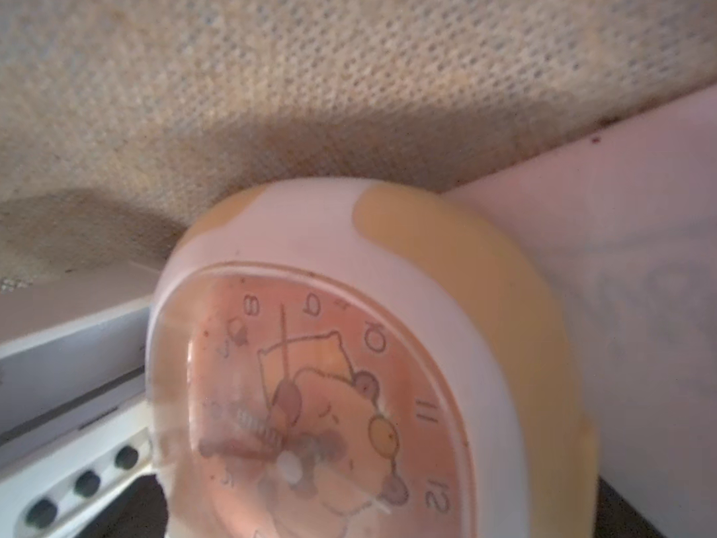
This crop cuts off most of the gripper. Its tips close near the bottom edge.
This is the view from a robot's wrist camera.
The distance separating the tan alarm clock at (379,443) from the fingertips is 29 mm.
